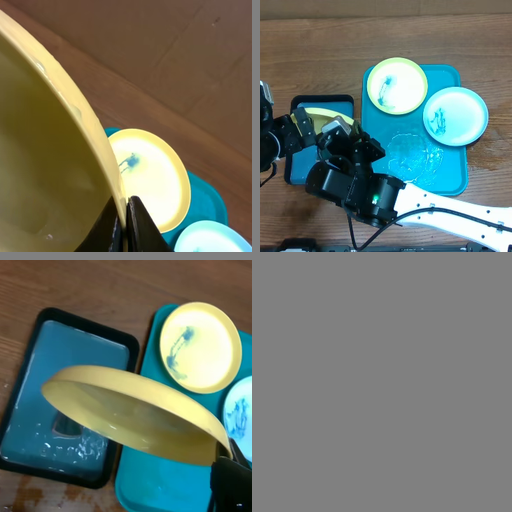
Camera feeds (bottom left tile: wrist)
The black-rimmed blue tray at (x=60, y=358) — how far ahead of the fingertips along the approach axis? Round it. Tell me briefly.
Roughly 32 cm ahead of the tips.
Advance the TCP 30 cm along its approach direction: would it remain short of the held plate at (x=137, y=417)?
no
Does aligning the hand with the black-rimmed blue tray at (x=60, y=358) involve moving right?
no
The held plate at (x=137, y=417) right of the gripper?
yes
